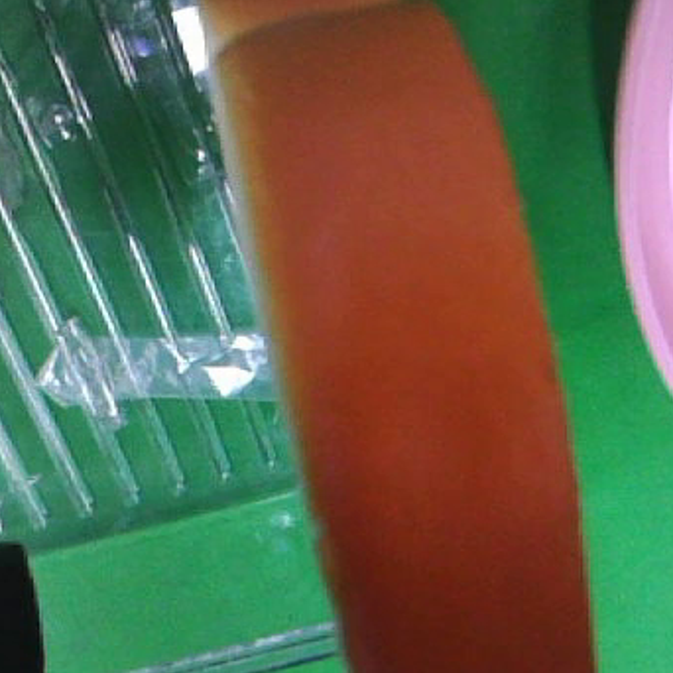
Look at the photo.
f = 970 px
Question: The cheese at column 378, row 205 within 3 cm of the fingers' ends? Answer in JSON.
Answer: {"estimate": false}

